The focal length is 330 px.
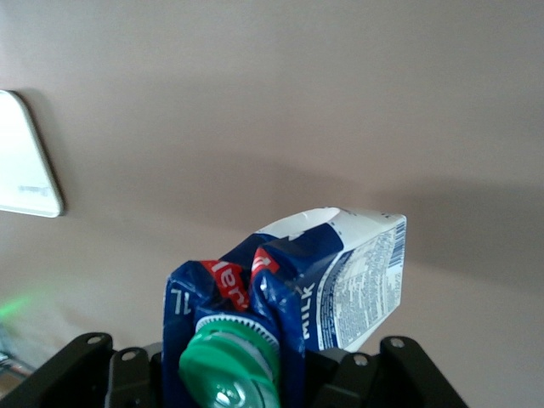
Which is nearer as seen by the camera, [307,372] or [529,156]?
[307,372]

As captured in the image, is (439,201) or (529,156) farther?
(439,201)

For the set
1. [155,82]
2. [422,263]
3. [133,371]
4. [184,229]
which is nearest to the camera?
[133,371]

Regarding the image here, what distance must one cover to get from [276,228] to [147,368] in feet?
0.27

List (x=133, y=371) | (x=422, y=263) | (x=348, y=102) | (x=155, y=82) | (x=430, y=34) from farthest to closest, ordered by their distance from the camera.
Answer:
(x=155, y=82) → (x=422, y=263) → (x=348, y=102) → (x=430, y=34) → (x=133, y=371)

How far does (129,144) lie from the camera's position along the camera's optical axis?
1.508 feet

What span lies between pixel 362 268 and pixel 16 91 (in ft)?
1.96

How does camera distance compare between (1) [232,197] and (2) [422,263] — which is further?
(1) [232,197]

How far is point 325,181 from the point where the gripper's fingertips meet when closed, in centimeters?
23.0

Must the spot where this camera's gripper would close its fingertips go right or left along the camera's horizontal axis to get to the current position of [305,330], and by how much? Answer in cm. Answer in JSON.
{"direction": "right", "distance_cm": 2.3}

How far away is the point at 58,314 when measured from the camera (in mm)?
764

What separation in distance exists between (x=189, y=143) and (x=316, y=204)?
0.584 feet

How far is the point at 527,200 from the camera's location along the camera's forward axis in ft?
0.97

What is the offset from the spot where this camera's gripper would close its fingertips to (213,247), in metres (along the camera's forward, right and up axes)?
(0.313, -0.077, -0.002)

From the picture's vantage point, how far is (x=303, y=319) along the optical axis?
12.4 centimetres

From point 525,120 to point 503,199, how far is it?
0.07 m

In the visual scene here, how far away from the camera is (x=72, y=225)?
1.949ft

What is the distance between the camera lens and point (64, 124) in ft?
1.62

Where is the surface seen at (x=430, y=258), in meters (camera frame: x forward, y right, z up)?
(0.355, 0.170, -0.058)

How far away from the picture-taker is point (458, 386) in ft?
1.34

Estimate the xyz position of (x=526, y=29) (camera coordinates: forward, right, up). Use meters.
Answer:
(0.250, 0.193, 0.135)

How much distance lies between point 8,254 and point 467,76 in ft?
3.04

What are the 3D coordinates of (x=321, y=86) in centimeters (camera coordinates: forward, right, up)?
(32.7, 4.7, 11.9)

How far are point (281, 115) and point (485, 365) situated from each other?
373 mm

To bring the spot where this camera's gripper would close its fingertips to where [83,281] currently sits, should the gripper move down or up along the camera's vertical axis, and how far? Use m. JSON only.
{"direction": "down", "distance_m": 0.095}

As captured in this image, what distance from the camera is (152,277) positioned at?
0.56 metres

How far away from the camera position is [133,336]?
0.67m
